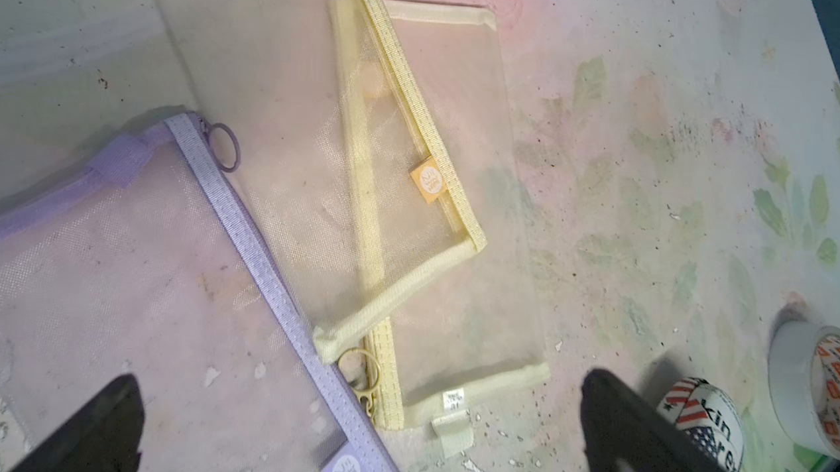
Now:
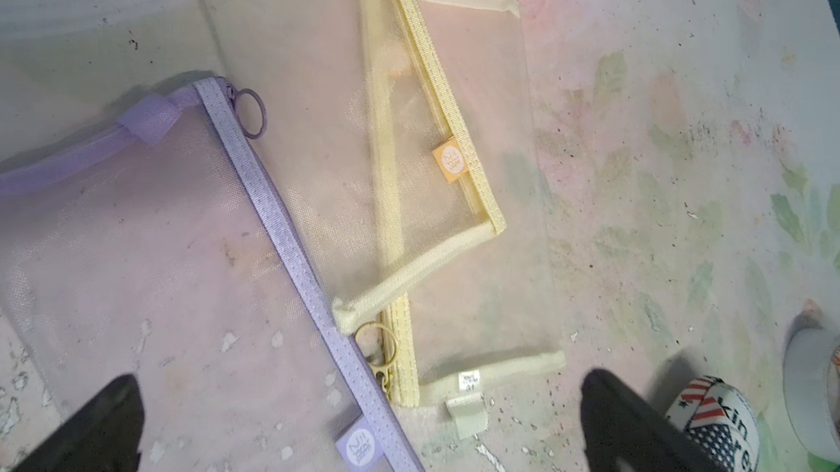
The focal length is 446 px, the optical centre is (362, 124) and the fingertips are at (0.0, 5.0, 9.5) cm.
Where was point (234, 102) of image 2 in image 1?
[207, 136]
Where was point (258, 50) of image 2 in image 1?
[231, 81]
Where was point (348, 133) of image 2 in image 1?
[324, 158]
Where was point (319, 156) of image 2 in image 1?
[296, 184]
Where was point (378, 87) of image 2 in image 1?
[354, 110]
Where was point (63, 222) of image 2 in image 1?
[37, 269]
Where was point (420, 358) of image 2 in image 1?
[403, 380]
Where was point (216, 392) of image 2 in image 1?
[200, 428]
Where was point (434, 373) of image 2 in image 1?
[418, 393]
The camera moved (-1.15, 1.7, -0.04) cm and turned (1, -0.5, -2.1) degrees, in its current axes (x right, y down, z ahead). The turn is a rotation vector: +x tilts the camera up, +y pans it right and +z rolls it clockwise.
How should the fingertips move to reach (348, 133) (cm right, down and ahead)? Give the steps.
Match in image 1: (324, 158)
Lens distortion: small
With the camera's turn undone = (324, 158) rotated by (-1, 0.5, 2.1) degrees = (327, 164)
Disparity in y = 164 - 133 = 31 px
Pixels from centre = 164 - 124 = 40 px
Depth = (focal length * move down - pixels from centre * move ahead) / disparity = (446 * 1.7 - 40 * (-0.04)) / 31 = (758.2 - (-1.6)) / 31 = 759.8 / 31 = 24.5 cm
Right of the camera = (x - centre x) * depth / focal length = (348 - 362) * 24.5 / 446 = -0.8 cm
Down from the camera = (y - centre y) * depth / focal length = (133 - 124) * 24.5 / 446 = 0.5 cm
Offset = (right, down, depth) - fingertips = (-0.8, 0.5, 24.5) - (0.0, 5.0, 9.5) = (-0.8, -4.5, 15.0) cm
Would the fingertips close on that exact spot? no
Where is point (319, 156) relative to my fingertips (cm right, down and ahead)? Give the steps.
Match in image 1: (296, 184)
Lens distortion: small
With the camera's turn undone = (296, 184) rotated by (-1, 0.5, 2.1) degrees = (298, 189)
Disparity in y = 189 - 156 = 33 px
Pixels from centre = 189 - 124 = 65 px
Depth = (focal length * move down - pixels from centre * move ahead) / disparity = (446 * 1.7 - 65 * (-0.04)) / 33 = (758.2 - (-2.6)) / 33 = 760.8 / 33 = 23.1 cm
Right of the camera = (x - centre x) * depth / focal length = (319 - 362) * 23.1 / 446 = -2.2 cm
Down from the camera = (y - centre y) * depth / focal length = (156 - 124) * 23.1 / 446 = 1.7 cm
Offset = (right, down, depth) - fingertips = (-2.2, 1.7, 23.1) - (0.0, 5.0, 9.5) = (-2.2, -3.3, 13.6) cm
Would the fingertips close on that exact spot? no
